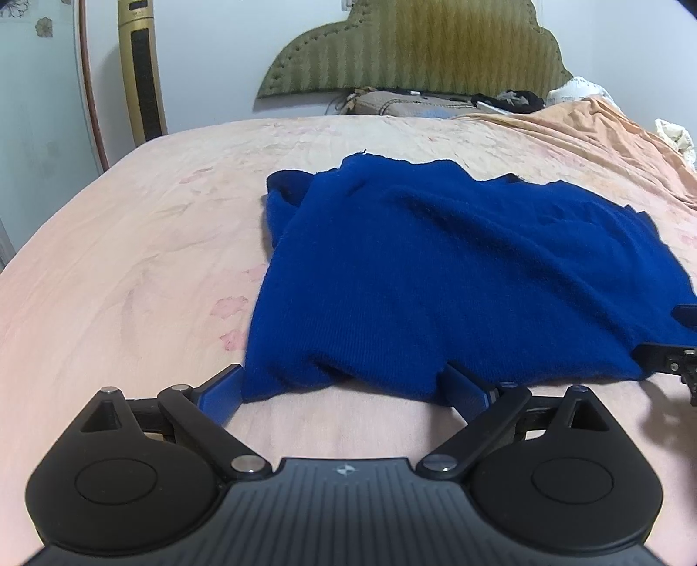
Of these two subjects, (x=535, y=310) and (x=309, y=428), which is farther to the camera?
(x=535, y=310)

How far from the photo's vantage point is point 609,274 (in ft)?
0.58

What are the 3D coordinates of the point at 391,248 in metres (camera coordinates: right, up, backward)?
(0.029, 0.024, -0.193)

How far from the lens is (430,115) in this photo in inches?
33.45

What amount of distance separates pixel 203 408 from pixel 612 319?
0.22 meters

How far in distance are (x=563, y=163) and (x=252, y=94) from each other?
120.2 centimetres

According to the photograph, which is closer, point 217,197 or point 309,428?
point 309,428

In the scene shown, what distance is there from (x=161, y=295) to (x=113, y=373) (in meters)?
0.06

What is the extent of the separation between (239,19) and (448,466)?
1.49 metres

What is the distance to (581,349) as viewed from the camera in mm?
144

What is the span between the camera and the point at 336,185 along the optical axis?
0.752ft

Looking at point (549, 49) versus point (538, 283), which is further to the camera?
point (549, 49)

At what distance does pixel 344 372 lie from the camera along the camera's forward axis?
0.463ft

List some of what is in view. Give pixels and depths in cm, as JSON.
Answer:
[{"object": "pink bedsheet", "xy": [130, 244], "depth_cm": 23.5}]

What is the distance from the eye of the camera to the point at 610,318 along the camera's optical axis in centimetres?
14.9

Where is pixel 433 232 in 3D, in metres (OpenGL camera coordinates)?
(0.058, 0.036, -0.203)

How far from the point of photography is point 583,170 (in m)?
0.43

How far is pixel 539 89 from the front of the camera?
4.687 ft
